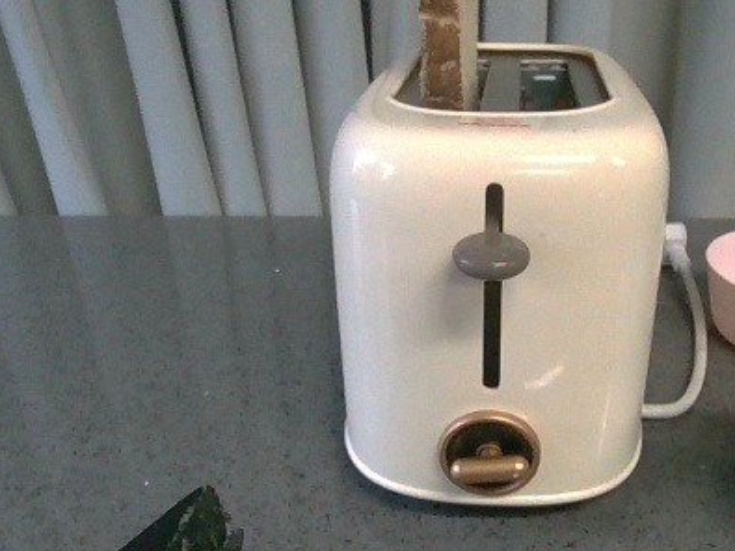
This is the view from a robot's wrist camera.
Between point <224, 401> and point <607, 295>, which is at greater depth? point <224, 401>
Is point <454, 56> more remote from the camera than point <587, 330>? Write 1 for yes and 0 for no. 1
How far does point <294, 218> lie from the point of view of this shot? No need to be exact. 64 centimetres
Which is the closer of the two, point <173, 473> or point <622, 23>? point <173, 473>
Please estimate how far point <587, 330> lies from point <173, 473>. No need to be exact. 20 centimetres
